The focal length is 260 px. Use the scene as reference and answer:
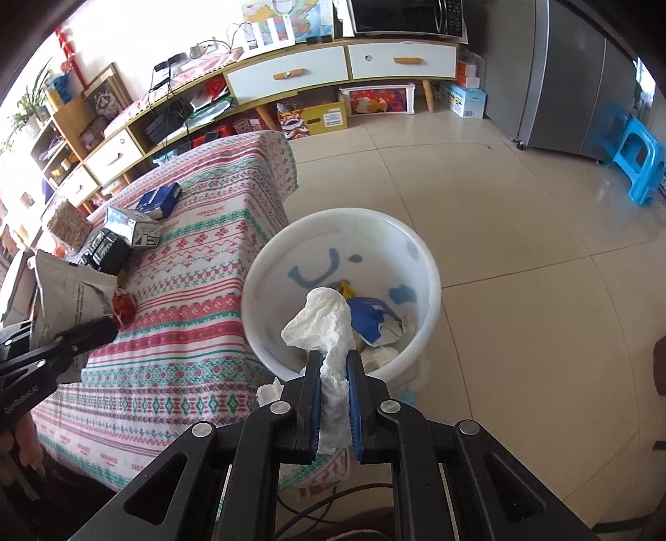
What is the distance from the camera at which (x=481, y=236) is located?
0.582m

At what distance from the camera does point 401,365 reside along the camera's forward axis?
0.184 meters

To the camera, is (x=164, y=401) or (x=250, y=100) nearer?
(x=164, y=401)

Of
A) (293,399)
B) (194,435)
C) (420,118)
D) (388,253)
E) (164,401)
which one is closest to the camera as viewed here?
(194,435)

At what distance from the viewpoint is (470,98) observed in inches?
31.58

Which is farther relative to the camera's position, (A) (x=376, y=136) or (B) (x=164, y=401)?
(A) (x=376, y=136)

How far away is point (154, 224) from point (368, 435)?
1.127ft

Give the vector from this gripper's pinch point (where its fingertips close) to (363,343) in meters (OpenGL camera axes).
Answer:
(0.036, -0.029, -0.195)

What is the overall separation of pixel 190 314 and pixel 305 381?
19.1 centimetres

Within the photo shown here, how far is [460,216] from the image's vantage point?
2.041 feet

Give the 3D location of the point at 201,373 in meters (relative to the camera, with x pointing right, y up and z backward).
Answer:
(-0.119, -0.071, -0.198)

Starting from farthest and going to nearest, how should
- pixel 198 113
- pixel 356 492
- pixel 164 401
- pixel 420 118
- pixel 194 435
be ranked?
pixel 420 118
pixel 198 113
pixel 356 492
pixel 164 401
pixel 194 435

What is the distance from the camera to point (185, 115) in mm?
838

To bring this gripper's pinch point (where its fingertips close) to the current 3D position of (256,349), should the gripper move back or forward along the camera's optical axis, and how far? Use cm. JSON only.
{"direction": "forward", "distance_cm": 8.2}

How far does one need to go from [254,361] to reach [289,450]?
17.8 centimetres

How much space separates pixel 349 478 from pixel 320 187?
30.17 inches

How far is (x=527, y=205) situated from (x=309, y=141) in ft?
2.742

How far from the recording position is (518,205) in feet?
2.014

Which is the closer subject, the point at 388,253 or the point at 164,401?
the point at 164,401

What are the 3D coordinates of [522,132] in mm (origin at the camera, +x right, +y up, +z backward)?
(771, 658, -683)

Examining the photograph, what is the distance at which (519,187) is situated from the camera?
650 mm

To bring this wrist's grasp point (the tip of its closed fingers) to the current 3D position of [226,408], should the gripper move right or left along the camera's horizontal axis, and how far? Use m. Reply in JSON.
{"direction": "left", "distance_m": 0.090}

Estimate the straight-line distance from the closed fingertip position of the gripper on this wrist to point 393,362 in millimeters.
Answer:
74

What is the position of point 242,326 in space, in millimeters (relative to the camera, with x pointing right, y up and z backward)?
(-85, -31, -227)

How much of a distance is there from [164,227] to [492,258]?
683mm

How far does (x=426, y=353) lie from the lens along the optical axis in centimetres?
47.7

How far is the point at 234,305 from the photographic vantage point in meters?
0.229
